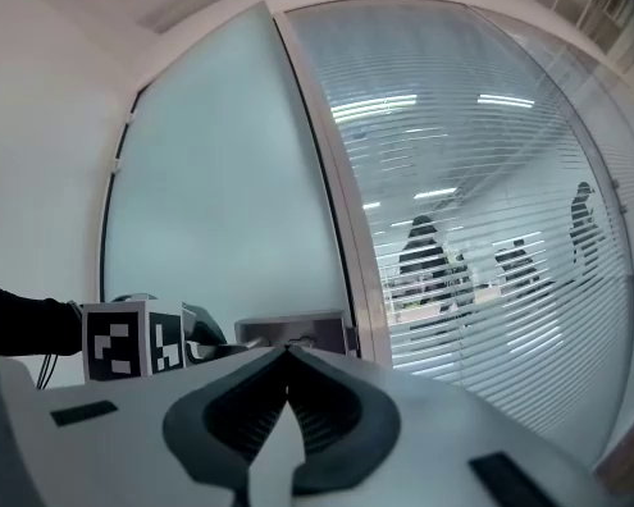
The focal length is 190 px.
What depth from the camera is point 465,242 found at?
0.378 meters

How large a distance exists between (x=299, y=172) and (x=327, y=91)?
281 millimetres

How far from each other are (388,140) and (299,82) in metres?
0.297

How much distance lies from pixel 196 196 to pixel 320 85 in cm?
44.7

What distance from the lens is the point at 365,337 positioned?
32.9 cm

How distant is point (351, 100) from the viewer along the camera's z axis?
1.429ft

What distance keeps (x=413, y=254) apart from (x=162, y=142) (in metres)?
0.845

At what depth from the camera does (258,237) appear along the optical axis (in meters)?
0.400

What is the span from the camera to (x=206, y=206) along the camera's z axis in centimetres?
43.0

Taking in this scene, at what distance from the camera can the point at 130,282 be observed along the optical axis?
1.441 feet

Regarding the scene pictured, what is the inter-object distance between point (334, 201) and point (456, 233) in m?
0.273

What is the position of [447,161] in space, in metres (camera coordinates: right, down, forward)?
(0.309, -0.210, 0.395)

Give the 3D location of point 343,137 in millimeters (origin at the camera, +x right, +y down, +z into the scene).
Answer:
(68, -269, 416)

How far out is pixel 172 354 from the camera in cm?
11.8

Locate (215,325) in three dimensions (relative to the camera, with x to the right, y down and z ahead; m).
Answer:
(-0.143, 0.105, 0.244)

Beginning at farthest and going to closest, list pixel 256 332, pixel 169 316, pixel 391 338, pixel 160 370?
pixel 391 338
pixel 256 332
pixel 169 316
pixel 160 370

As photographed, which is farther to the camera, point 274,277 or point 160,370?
point 274,277

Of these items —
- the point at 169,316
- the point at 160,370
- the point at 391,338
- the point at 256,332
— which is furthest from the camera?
the point at 391,338

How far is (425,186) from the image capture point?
397 mm

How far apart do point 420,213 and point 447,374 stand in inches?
13.50

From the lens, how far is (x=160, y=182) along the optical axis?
47.2 centimetres

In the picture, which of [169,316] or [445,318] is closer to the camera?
[169,316]

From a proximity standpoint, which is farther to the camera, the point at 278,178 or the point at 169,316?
the point at 278,178
